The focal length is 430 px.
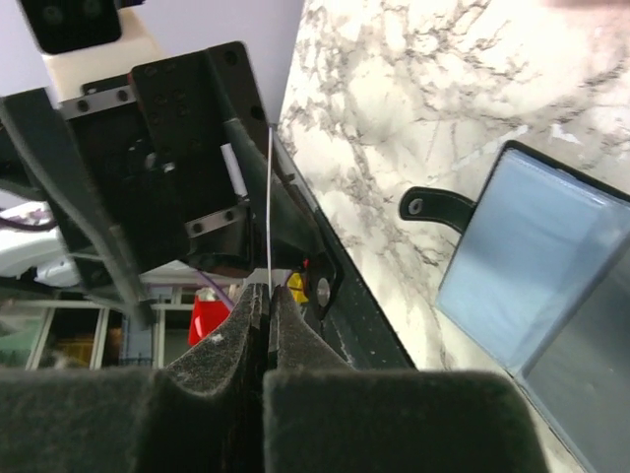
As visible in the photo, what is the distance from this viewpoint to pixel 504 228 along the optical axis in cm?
22.0

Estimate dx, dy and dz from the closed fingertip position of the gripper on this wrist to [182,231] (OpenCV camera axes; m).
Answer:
(-0.055, -0.023, 0.072)

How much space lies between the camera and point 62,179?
17.4cm

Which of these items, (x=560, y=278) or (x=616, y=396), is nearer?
(x=616, y=396)

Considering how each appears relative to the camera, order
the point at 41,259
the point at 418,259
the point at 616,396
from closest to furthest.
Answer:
the point at 616,396 → the point at 418,259 → the point at 41,259

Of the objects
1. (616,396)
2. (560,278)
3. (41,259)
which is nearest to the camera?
(616,396)

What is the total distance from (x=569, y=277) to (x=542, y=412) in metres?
0.063

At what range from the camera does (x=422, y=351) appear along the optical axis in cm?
29.8

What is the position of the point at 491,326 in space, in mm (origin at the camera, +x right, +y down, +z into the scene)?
(92, 47, 228)

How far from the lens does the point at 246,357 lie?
0.083 meters

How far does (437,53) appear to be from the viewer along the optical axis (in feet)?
0.987

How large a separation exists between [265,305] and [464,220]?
18.0cm

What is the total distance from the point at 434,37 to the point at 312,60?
26.3 cm

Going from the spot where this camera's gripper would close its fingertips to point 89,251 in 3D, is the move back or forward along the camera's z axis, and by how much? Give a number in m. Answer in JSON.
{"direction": "forward", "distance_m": 0.049}

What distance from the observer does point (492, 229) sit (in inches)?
8.93

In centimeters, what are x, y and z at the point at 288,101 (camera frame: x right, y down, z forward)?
(-3.9, -20.0, 62.9)

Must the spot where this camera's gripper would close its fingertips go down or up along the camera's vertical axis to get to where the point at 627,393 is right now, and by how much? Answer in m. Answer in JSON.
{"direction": "down", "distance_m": 0.039}

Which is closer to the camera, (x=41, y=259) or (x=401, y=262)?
(x=401, y=262)

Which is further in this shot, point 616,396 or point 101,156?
point 101,156

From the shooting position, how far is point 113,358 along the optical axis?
2.387 meters

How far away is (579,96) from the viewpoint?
201mm

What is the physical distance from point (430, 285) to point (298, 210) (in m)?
0.149

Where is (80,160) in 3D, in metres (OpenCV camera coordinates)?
(-0.103, -0.034, 0.181)

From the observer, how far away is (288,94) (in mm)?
631

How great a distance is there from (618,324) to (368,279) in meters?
0.217

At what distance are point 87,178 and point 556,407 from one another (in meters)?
0.227

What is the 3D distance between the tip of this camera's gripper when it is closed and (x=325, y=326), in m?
0.311
